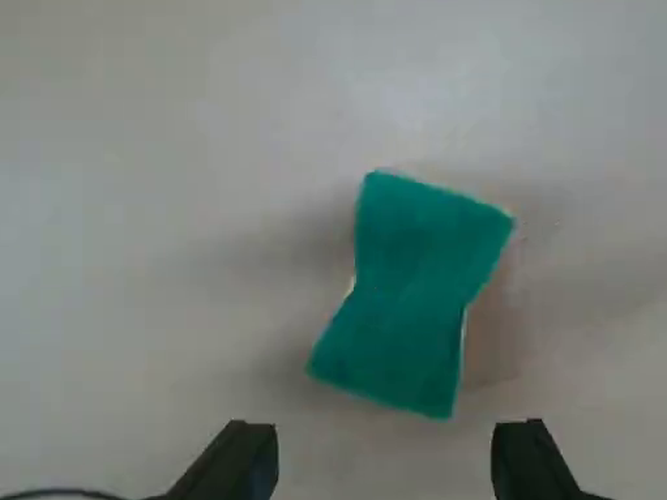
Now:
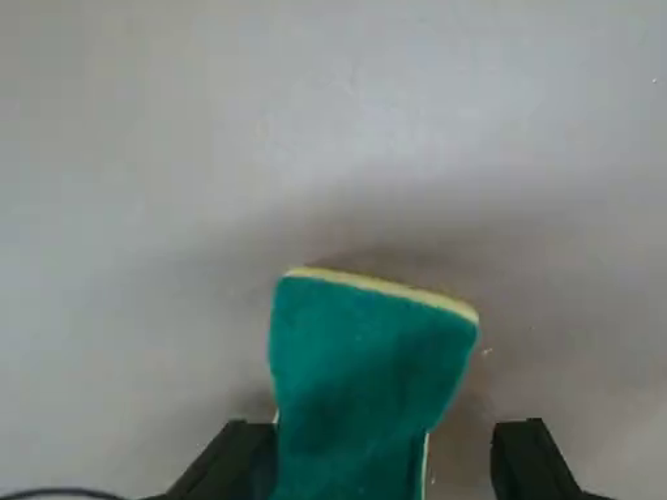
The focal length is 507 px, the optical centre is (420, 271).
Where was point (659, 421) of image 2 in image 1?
[648, 313]
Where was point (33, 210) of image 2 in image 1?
[172, 112]
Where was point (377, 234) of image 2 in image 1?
[440, 148]
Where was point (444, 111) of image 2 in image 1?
[500, 54]
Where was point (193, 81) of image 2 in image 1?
[306, 17]
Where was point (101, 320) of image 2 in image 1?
[217, 204]
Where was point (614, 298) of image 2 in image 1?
[620, 212]
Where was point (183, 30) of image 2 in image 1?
out of view
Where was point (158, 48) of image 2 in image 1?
out of view
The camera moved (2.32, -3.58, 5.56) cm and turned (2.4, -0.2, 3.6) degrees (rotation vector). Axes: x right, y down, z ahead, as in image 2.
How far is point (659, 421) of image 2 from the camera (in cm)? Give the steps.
In image 1: (648, 313)
Lens distortion: small
Without the rotation = (648, 313) rotated by (-2.4, 0.2, -3.6) degrees = (654, 320)
Disparity in y = 320 − 421 = -101 px
Pixels from centre = 320 − 271 = 49 px
Depth = (focal length × move down − pixels from centre × move ahead) / disparity = (507 × (-3.58) − 49 × 5.56) / (-101) = (-1815.06 − 272.44) / (-101) = -2087.5 / (-101) = 20.7 cm
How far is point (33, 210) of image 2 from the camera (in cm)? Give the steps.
In image 1: (172, 112)
Lens distortion: small
Without the rotation = (172, 112) rotated by (-2.4, 0.2, -3.6) degrees = (168, 151)
Disparity in x = 168 − 33 = 135 px
Pixels from centre = 168 − 420 = -252 px
Depth = (focal length × move right − pixels from centre × move ahead) / disparity = (507 × 2.32 − (-252) × 5.56) / 135 = (1176.24 − (-1401.12)) / 135 = 2577.36 / 135 = 19.1 cm
